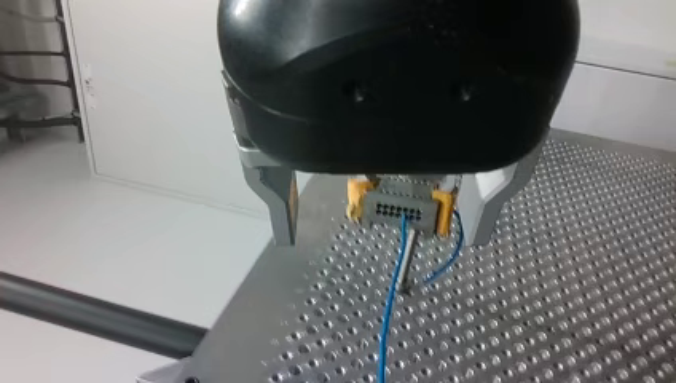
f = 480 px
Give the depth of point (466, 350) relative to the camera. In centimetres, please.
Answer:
38.1 centimetres
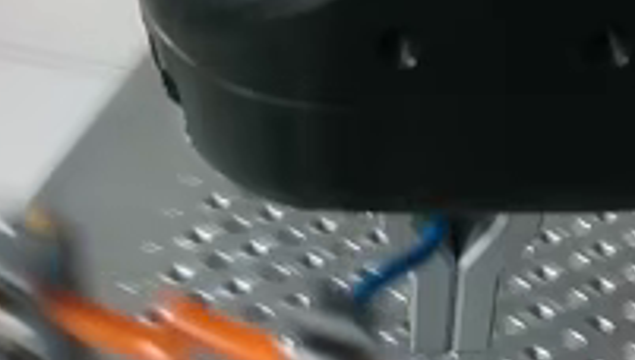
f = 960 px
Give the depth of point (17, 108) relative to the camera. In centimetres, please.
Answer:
164.1 centimetres
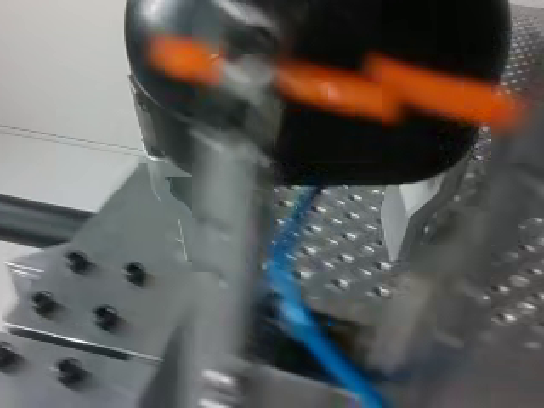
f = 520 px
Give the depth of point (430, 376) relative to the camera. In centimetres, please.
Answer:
22.0 centimetres
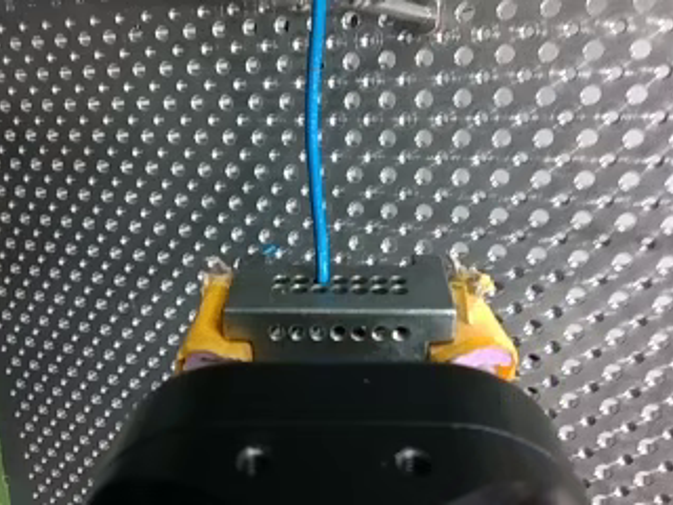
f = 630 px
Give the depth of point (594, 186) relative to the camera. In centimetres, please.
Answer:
30.9 centimetres
